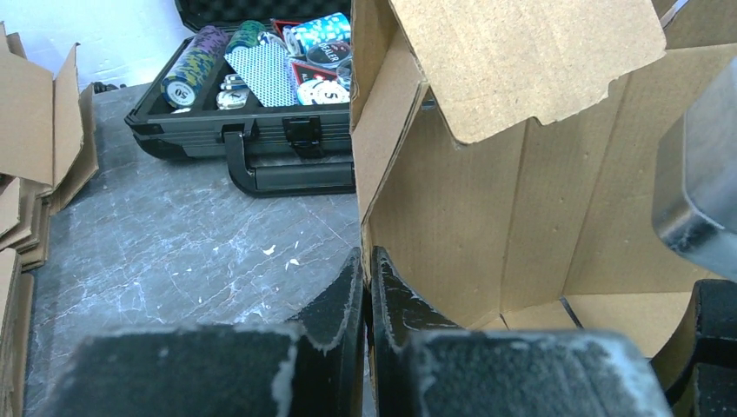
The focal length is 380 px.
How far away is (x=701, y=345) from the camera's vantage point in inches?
3.58

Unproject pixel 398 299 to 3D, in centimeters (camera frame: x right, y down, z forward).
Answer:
(0.6, 2.2, 9.3)

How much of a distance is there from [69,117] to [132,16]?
197 millimetres

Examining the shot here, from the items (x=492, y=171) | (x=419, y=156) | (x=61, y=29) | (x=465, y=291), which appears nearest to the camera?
(x=419, y=156)

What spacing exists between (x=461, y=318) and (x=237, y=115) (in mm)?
258

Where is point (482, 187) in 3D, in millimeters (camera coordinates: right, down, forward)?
(59, -12, 205)

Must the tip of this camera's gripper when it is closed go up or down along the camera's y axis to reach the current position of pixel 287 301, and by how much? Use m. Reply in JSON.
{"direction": "down", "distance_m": 0.050}

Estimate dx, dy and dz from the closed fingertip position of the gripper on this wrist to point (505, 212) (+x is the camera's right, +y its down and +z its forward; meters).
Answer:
(0.080, -0.017, 0.075)

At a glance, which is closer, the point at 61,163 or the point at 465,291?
the point at 465,291

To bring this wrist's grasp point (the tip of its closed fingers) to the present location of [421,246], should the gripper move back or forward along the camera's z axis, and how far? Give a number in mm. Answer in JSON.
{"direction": "forward", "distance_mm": 56}

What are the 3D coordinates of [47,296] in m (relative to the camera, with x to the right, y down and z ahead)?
(-0.254, 0.068, 0.289)

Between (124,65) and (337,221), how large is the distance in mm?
408

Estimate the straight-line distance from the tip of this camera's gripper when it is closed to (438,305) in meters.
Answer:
0.109

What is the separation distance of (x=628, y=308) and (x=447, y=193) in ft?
0.594

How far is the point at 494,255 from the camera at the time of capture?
245mm

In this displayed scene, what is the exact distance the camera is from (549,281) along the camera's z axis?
271 millimetres

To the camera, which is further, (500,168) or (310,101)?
(310,101)

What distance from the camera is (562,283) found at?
0.894 ft

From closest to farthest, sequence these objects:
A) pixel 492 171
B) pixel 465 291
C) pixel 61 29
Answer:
1. pixel 492 171
2. pixel 465 291
3. pixel 61 29

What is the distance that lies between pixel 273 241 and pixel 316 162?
3.96 inches

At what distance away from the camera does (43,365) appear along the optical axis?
0.254 meters

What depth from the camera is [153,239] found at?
32.4cm

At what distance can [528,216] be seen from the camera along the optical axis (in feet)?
0.759

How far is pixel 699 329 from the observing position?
9.2cm

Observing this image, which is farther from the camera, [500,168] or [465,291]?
[465,291]

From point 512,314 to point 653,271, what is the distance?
3.84 inches

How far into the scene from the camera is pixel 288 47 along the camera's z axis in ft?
1.437
